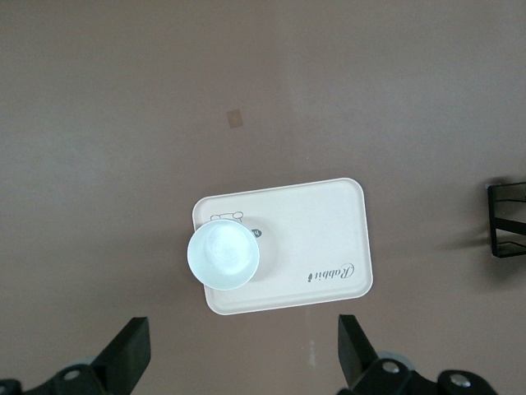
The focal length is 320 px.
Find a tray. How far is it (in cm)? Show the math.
Position in the image: (309, 226)
Edge pixels: (275, 188), (292, 306)
Apparent size = √((292 − 275)² + (306 − 188)²) = 119 px
Real size ≈ 22.1 cm
Depth = focal length × real size / apparent size = 320 × 22.1 / 119 = 59.4 cm
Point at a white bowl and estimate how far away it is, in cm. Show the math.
Position in the image: (223, 248)
Edge pixels: (187, 255), (259, 255)
Apparent size = 259 − 187 = 72 px
Real size ≈ 12.1 cm
Depth = focal length × real size / apparent size = 320 × 12.1 / 72 = 53.8 cm
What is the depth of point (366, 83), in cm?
55.3
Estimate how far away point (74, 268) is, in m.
0.591
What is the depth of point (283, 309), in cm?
59.2
